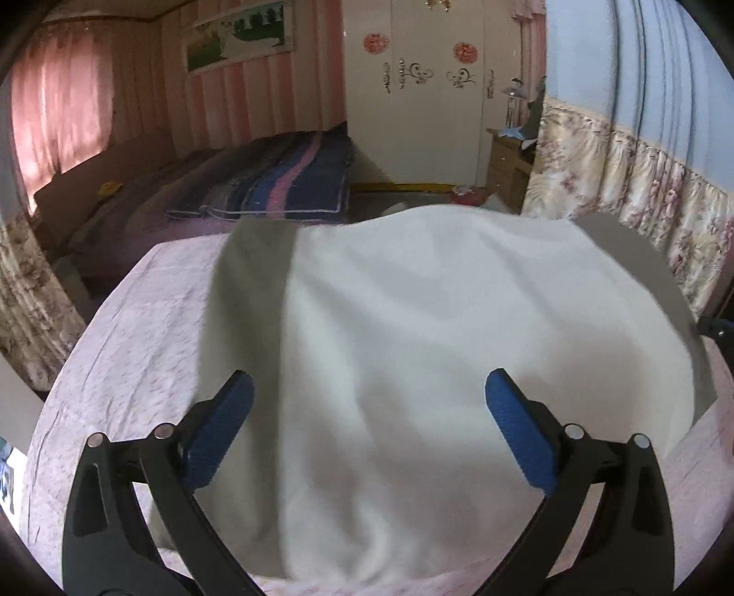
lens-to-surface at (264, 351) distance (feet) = 0.6
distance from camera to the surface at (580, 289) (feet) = 0.7
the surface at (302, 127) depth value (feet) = 8.5
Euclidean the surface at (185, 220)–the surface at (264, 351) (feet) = 4.3
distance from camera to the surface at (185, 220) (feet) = 3.7
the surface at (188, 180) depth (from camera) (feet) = 4.9
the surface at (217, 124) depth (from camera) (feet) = 8.0
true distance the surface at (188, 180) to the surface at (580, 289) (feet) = 6.6
